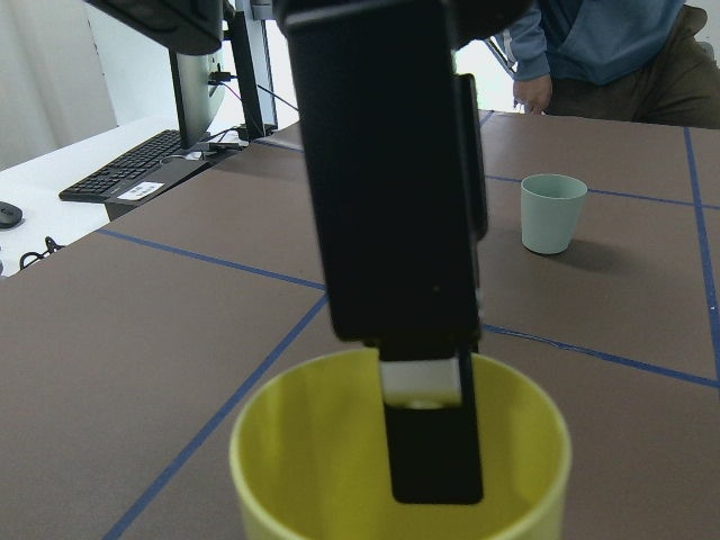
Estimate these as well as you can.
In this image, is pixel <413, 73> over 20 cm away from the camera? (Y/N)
N.

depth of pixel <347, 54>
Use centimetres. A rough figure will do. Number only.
10

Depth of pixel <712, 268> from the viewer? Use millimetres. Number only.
629

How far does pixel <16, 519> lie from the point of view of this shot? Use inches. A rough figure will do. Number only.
15

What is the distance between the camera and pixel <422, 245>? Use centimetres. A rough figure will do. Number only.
10

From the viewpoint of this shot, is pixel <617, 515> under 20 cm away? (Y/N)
N.

